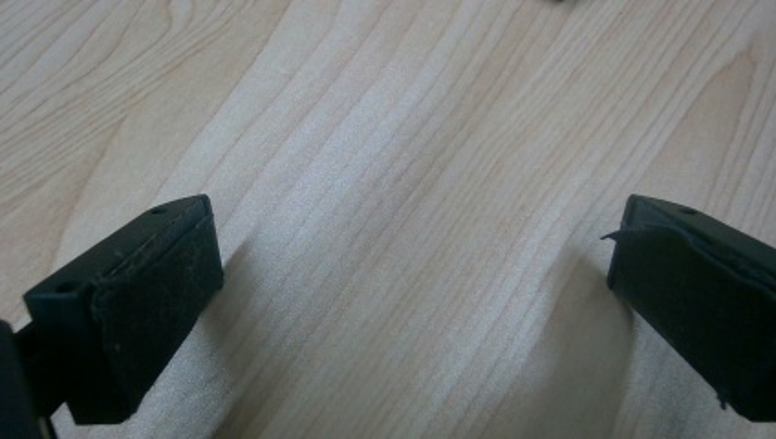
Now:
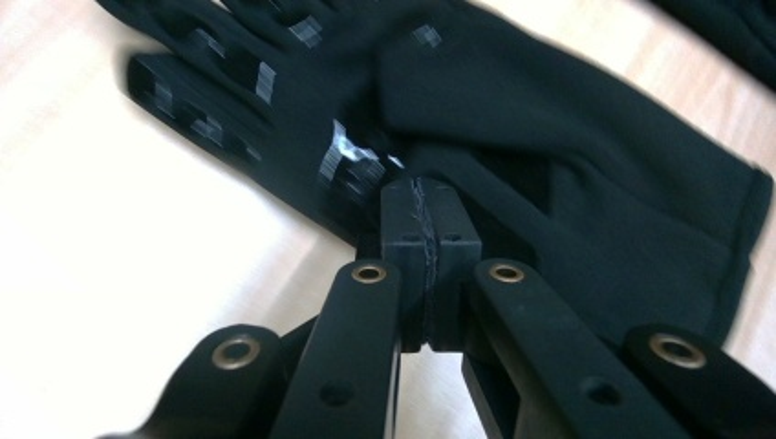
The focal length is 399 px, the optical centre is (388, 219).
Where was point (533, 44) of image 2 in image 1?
out of view
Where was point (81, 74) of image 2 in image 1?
out of view
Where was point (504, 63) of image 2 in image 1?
out of view
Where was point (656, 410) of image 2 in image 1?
on the gripper
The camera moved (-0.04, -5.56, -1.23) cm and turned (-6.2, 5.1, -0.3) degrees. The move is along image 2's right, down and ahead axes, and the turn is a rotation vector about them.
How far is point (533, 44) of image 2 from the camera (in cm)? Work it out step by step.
Match in image 1: out of view, so can't triangulate
Depth by eye ≈ 14.0 cm
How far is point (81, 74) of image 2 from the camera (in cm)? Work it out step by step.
Match in image 1: out of view, so can't triangulate
Depth by eye ≈ 13.0 cm
